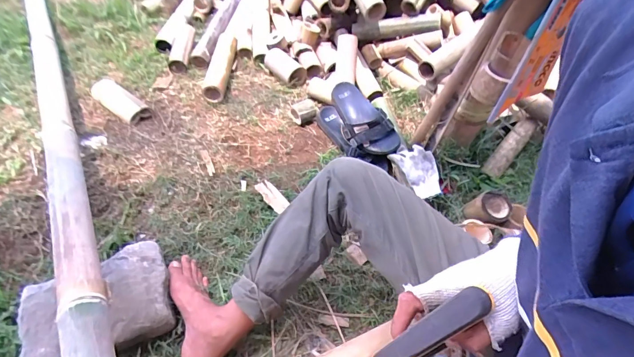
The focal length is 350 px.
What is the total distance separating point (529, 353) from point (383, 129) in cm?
77.7

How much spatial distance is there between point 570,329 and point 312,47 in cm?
122.7

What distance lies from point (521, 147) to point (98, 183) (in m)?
1.20

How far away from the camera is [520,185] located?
1.03 meters

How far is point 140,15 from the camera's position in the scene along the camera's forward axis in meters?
1.56

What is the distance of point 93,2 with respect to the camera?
1.63m

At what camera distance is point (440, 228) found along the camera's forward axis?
0.61 m

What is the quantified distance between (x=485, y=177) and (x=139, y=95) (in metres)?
1.11

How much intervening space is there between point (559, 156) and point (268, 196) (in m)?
0.72

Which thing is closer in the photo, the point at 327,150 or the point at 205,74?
the point at 327,150

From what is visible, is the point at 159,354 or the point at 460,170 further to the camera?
the point at 460,170

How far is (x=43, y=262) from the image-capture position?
784 mm

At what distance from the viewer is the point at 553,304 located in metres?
0.22

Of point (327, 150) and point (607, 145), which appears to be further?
point (327, 150)

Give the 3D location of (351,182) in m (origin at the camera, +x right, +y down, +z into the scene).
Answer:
(0.062, 0.008, 0.635)

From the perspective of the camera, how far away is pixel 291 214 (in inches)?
27.24

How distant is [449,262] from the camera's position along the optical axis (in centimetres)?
57.5

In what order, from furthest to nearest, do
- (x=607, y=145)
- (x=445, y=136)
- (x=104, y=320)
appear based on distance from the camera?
(x=445, y=136) > (x=104, y=320) > (x=607, y=145)

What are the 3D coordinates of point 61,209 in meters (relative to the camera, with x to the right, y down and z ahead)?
(-0.478, 0.058, 0.661)

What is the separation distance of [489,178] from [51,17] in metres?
1.75

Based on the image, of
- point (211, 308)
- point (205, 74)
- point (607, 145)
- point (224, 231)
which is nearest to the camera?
point (607, 145)

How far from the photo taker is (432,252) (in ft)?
1.91

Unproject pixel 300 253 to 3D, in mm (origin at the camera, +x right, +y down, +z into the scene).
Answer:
(-31, 138, 653)
